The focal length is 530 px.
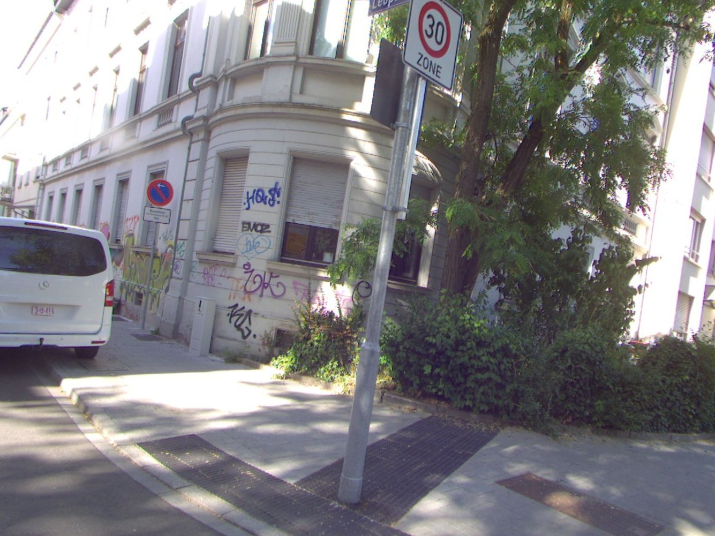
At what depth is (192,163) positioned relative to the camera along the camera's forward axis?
11136 mm

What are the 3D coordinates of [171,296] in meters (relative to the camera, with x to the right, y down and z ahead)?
(-3.89, 0.58, 10.95)

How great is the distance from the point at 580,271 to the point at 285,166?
531 centimetres

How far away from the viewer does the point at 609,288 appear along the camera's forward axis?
27.9ft

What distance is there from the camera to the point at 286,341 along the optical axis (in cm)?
913

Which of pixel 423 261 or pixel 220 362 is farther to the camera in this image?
pixel 423 261

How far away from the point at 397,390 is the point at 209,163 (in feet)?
19.5

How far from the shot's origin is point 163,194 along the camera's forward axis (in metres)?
11.6

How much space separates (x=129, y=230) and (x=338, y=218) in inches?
293

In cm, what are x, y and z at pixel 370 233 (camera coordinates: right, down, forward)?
(18, -48, 771)

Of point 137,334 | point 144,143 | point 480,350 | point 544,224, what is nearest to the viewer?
point 480,350

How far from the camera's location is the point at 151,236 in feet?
43.2

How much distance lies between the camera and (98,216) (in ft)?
54.4

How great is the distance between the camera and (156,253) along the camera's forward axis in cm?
1219

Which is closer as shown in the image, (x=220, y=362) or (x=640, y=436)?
(x=640, y=436)

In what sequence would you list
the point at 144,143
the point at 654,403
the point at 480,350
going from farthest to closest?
the point at 144,143, the point at 654,403, the point at 480,350

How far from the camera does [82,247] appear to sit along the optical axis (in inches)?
273

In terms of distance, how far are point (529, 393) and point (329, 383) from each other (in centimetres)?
279

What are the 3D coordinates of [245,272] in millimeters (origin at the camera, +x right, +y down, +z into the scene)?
(-1981, 75, 9315)

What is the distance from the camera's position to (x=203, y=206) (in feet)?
34.4

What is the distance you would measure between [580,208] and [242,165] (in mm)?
6025

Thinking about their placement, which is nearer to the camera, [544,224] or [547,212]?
[544,224]

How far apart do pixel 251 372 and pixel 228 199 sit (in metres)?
3.51
